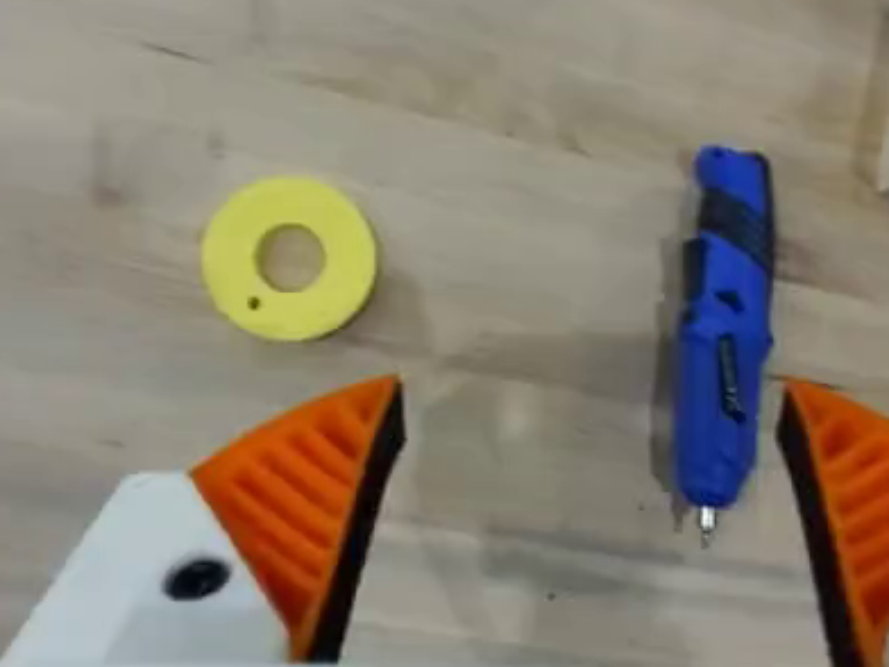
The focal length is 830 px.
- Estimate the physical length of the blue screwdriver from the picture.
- 22.4 cm
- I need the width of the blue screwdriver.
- 5.2 cm
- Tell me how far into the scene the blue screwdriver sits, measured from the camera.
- 46.1 cm
